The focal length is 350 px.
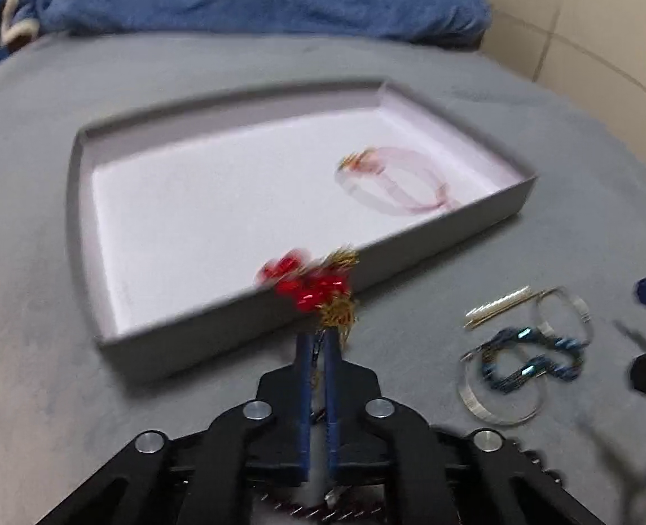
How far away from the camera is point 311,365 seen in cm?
10.2

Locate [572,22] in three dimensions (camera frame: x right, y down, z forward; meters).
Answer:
(1.039, -0.984, 0.888)

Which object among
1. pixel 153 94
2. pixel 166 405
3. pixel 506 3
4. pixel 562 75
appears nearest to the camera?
pixel 166 405

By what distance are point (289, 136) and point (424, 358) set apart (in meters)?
0.20

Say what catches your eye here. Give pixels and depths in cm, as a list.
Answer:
- grey tray (184,352): 11.9 cm

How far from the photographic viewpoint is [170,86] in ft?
1.15

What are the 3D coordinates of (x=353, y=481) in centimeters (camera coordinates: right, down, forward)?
(0.7, 4.9, 6.6)

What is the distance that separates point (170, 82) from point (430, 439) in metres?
0.45

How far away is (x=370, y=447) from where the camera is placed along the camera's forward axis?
0.07m

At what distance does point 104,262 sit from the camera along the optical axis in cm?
15.9

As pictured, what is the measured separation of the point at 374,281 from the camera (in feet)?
0.55

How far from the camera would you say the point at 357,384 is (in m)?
0.09

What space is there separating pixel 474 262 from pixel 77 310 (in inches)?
8.86

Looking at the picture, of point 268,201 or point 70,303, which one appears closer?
point 70,303

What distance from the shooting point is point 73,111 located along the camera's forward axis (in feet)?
0.96

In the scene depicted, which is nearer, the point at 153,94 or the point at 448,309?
the point at 448,309

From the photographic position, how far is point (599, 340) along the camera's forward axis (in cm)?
16.7

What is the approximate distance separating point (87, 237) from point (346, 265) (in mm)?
131
